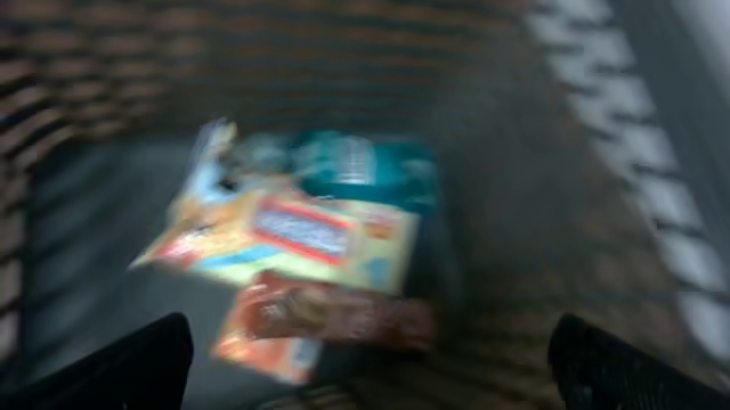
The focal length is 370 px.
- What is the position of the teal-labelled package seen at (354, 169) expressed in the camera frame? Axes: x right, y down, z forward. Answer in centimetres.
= (-1.3, -3.3, 34.1)
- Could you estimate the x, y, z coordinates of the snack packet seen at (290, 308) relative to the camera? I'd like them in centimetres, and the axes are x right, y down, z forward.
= (-6.0, 7.9, 28.4)
